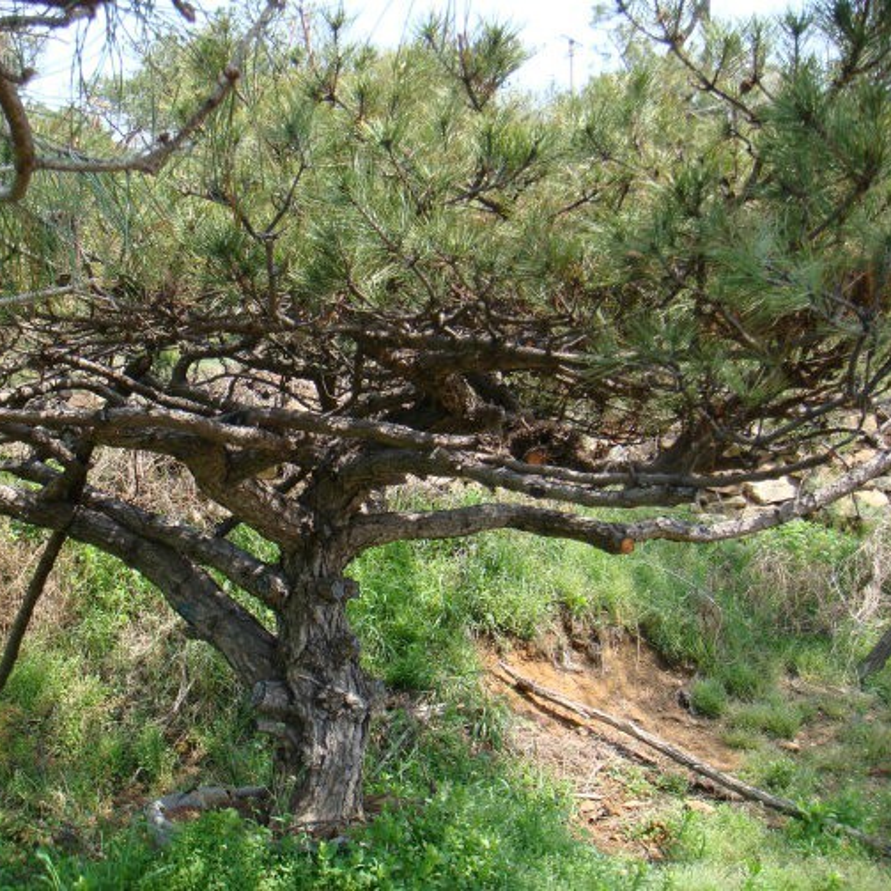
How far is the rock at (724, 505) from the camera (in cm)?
715.0
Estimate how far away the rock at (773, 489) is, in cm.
715.2
